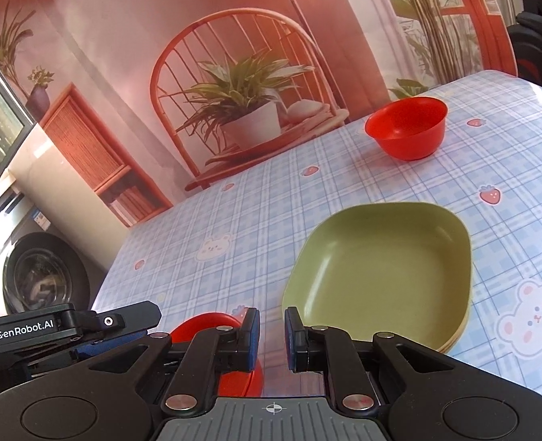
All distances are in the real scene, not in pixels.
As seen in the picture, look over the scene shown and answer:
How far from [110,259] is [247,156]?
44.07 inches

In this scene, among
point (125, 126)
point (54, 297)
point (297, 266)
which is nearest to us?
point (297, 266)

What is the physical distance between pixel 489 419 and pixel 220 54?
27.94 inches

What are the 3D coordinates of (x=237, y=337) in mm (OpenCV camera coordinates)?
(-11, 39, 94)

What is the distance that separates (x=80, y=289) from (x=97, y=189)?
75.4 centimetres

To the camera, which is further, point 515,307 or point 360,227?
point 360,227

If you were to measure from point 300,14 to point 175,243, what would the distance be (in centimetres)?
54.2

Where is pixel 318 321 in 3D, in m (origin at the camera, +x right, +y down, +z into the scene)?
(0.041, 0.087, 0.249)

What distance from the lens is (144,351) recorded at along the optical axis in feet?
0.24

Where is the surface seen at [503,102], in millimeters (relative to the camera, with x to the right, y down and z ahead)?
(369, -197, 346)

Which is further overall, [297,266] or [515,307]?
[297,266]

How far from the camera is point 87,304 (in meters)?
1.26

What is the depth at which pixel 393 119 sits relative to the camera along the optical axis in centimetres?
39.8

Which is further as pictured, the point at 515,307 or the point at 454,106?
the point at 454,106

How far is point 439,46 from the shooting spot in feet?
1.82

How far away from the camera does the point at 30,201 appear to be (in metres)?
1.17

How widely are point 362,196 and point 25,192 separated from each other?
1.60 m

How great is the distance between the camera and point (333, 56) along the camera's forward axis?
602 millimetres

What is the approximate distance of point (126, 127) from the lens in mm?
695

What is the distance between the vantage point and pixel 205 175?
0.80 m

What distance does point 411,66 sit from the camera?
601 mm

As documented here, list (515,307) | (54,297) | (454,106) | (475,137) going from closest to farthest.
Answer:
1. (515,307)
2. (475,137)
3. (454,106)
4. (54,297)

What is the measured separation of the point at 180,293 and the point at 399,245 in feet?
0.98
